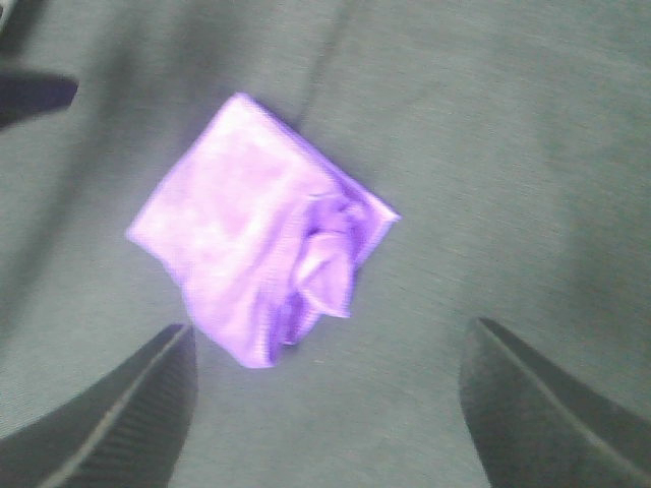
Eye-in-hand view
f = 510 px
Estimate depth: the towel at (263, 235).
36.3 cm
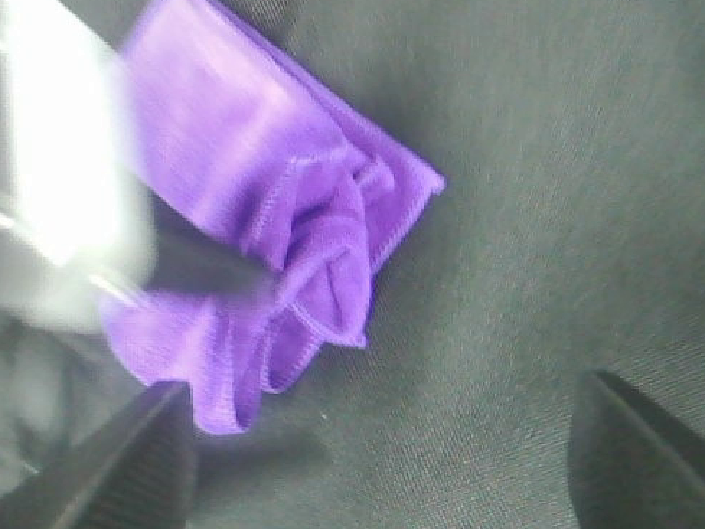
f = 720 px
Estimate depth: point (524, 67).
32.1 cm
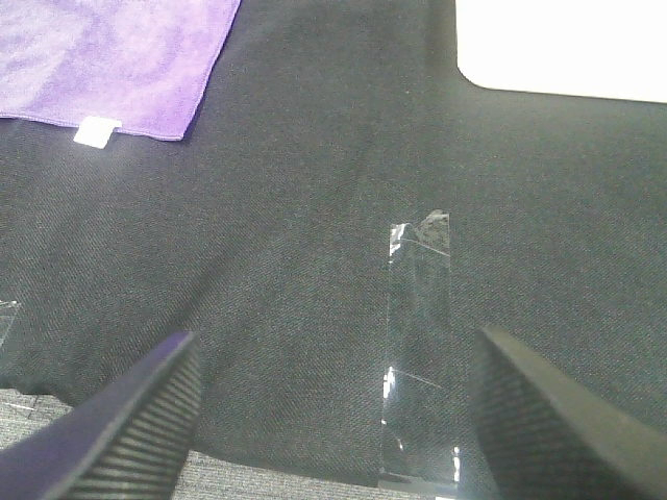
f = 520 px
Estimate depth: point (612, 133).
43.8 cm
